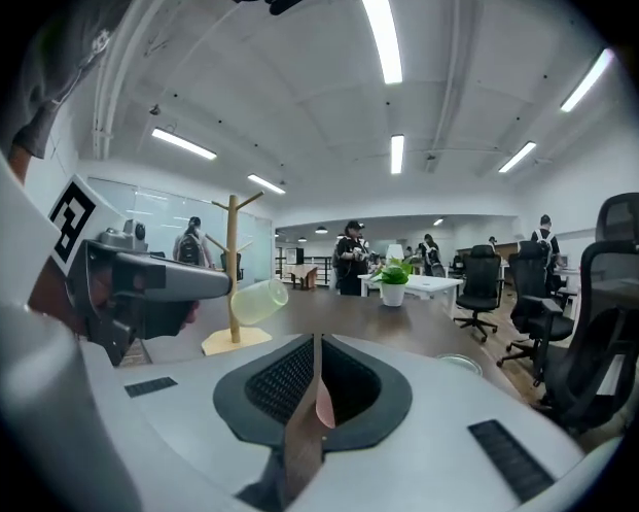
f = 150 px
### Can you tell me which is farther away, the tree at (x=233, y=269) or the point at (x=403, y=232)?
Looks like the point at (x=403, y=232).

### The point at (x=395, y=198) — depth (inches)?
The camera is 157.7 inches from the point at (x=395, y=198).

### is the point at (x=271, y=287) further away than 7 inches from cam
Yep

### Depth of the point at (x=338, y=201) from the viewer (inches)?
182.6 inches from the camera.

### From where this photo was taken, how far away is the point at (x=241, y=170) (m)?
Around 3.818 metres.

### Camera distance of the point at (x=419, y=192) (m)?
The camera is 3.742 metres from the point at (x=419, y=192).

